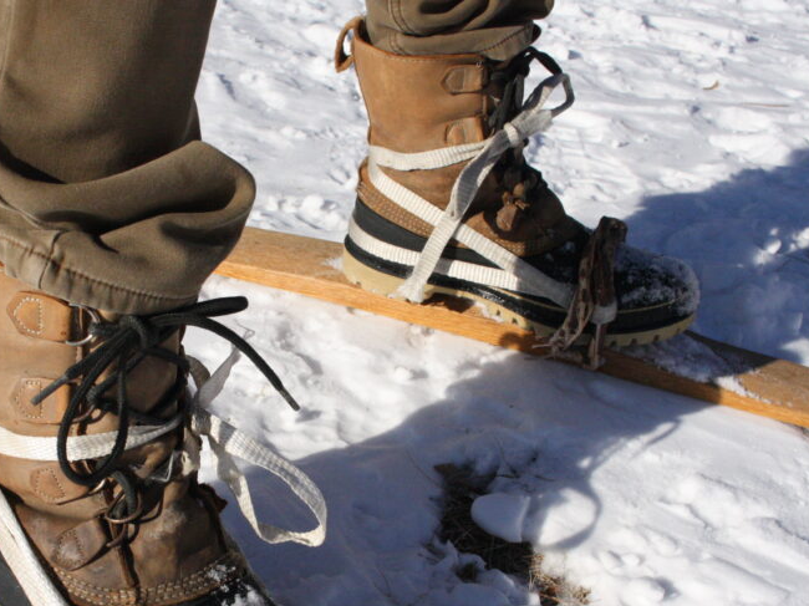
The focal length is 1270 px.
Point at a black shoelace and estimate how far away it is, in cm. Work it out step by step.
Position in the image: (122, 360)
Edge pixels: (59, 448), (240, 296)
Size in pixels = √((240 − 59)² + (448 − 296)²) = 236 px
True size ≈ 13.3 cm
Distance from the camera = focal length × true size ÷ size in pixels = 1270 × 13.3 ÷ 236 = 71.6 cm
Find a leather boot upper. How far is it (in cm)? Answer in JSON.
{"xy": [66, 508], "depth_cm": 76.1}
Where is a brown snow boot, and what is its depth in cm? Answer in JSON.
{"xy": [131, 561], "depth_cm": 76.2}
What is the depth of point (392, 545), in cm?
99.0
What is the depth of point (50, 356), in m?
0.712
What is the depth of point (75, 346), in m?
0.706
